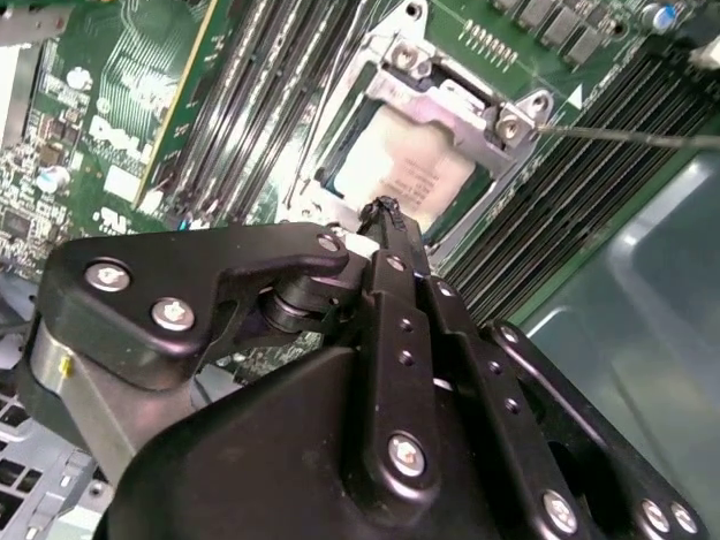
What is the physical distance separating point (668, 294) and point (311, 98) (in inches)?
5.78

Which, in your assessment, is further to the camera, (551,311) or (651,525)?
(551,311)

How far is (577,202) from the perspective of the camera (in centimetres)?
18.3

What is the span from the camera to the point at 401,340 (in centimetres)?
8.8

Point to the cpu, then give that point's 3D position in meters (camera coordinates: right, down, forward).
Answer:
(406, 176), at (0.018, -0.036, 0.176)

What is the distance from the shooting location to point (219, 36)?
0.143 meters

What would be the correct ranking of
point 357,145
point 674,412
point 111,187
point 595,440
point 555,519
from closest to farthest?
1. point 555,519
2. point 595,440
3. point 674,412
4. point 357,145
5. point 111,187

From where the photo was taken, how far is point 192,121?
0.166 meters

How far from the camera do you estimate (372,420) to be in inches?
2.61

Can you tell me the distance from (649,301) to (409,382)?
0.435ft

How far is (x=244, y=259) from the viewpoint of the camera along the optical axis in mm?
92

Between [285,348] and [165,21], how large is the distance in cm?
15.3

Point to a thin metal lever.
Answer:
[634, 137]

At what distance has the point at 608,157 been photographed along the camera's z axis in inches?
6.91

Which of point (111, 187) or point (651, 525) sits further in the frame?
point (111, 187)

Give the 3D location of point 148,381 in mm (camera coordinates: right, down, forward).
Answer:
(-32, 17, 69)

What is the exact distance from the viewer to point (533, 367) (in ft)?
0.364

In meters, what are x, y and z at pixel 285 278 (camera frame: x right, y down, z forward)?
(-0.017, 0.002, 0.105)

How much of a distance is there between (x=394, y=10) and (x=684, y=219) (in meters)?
0.132
